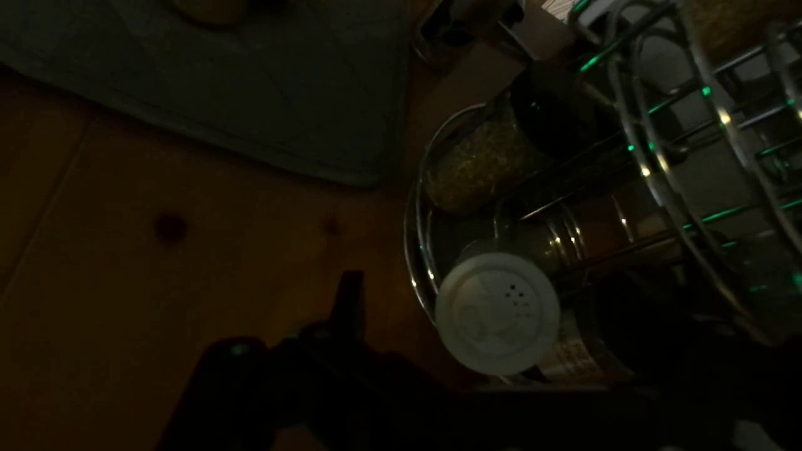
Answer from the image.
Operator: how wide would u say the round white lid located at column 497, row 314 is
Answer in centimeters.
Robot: 4.7
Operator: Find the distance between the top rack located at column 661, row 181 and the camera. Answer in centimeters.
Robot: 14.2
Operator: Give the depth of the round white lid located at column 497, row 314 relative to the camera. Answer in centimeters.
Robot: 17.4
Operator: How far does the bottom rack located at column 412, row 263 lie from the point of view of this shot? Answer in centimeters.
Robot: 23.8
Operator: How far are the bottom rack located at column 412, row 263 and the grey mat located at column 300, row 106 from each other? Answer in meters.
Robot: 0.106
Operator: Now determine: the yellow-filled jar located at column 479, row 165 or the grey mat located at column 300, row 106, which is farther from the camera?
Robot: grey mat
